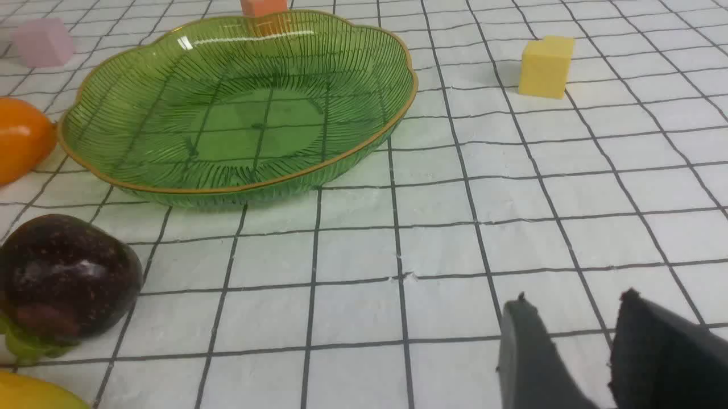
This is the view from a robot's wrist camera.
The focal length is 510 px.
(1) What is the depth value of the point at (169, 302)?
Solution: 0.275m
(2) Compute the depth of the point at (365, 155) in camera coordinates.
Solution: 0.328m
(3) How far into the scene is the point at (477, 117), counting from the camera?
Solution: 0.390m
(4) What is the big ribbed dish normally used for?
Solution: Serving or holding food
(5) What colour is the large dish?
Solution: The large dish is green with a gold-coloured rim.
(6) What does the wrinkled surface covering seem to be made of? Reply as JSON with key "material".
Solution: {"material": "fabric"}
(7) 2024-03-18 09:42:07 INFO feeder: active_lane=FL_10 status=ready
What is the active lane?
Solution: The active lane is FL_10.
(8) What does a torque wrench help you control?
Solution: It helps you control how tightly a bolt or nut is turned.
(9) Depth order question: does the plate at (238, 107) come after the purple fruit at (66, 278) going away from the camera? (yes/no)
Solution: yes
